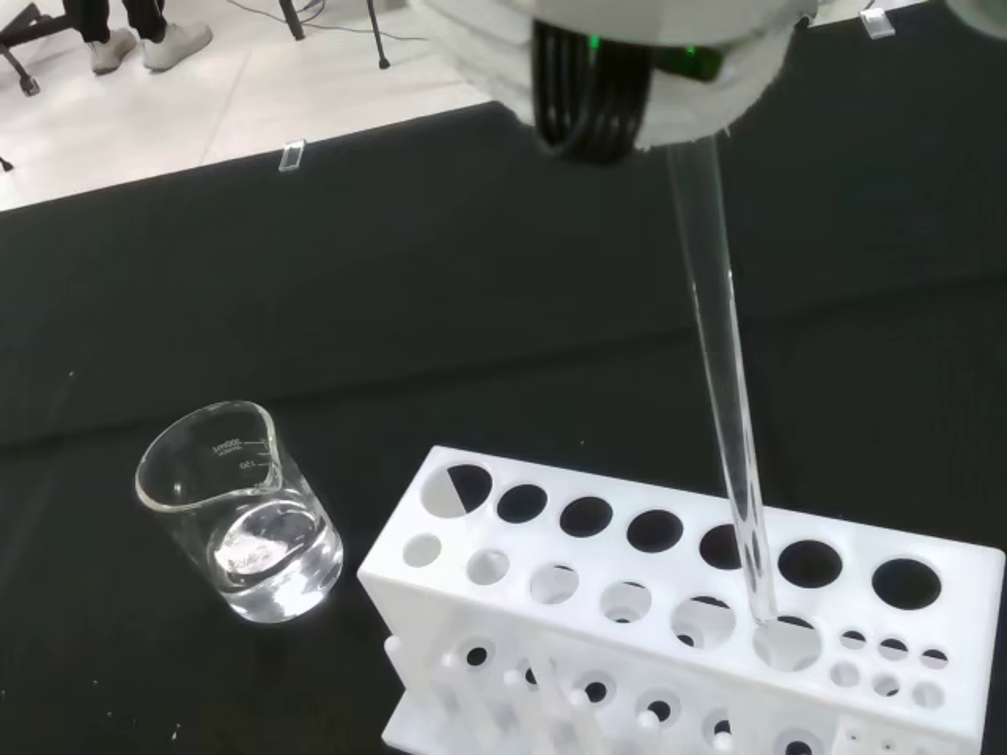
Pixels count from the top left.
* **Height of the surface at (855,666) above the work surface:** 9 cm
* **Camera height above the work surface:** 39 cm
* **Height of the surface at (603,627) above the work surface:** 9 cm
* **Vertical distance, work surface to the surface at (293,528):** 4 cm
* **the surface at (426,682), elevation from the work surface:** 4 cm
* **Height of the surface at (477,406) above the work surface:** 0 cm
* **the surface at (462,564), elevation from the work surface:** 9 cm
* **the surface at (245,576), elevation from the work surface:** 3 cm
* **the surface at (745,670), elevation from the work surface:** 9 cm
